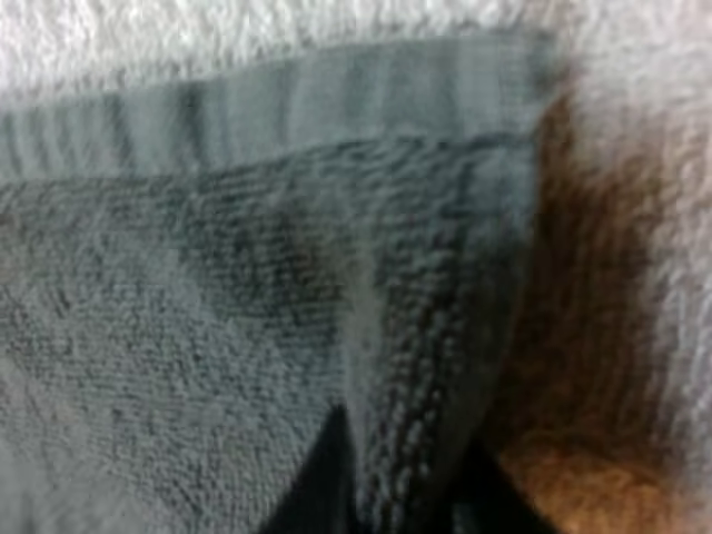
Point [268, 185]: more than 230 millimetres from the lens or not?
no
Which is closer: point [36, 327], the towel at [278, 278]?
the towel at [278, 278]
Has point [602, 491] got more than 200 millimetres of space between it and the camera?
no
What's the camera depth reading for point [544, 117]?
90 millimetres
Let me know the depth of point [630, 209].
89 millimetres
What is the distance between the camera and point [165, 190]?
127 millimetres
How far into the scene is point [52, 439], counting from the camera?
187 millimetres
Can you estimate how far the towel at [278, 278] is from point [268, 185]?
18 millimetres
